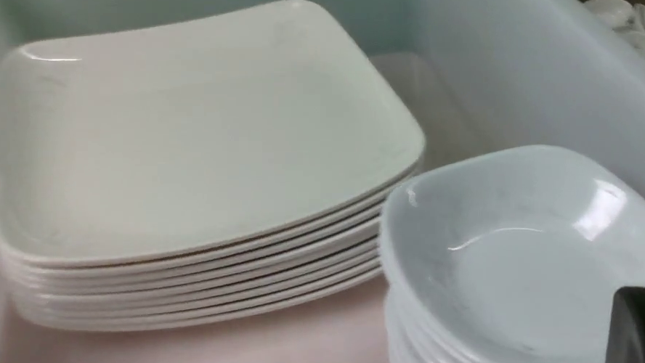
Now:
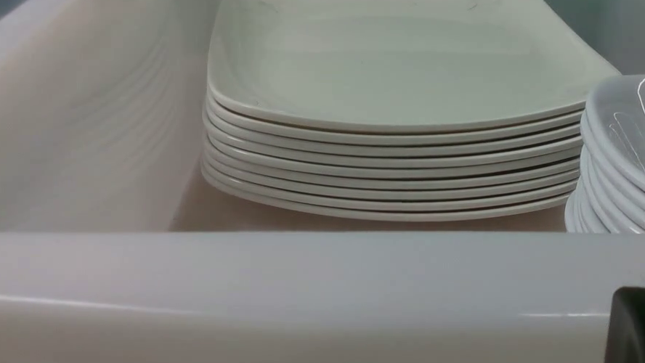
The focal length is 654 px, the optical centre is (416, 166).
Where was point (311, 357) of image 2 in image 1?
out of view
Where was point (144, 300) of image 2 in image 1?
out of view
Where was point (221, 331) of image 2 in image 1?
out of view
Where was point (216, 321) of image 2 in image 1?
out of view
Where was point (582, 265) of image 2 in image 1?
out of view
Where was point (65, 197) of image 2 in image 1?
out of view
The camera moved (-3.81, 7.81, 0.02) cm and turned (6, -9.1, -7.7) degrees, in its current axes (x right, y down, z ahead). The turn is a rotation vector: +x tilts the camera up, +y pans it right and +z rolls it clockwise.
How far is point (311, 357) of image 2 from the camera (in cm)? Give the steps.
In image 1: out of view, so can't triangulate
Estimated depth ≈ 14.5 cm
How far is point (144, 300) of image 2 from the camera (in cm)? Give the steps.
In image 1: out of view, so can't triangulate
Estimated depth ≈ 14.3 cm
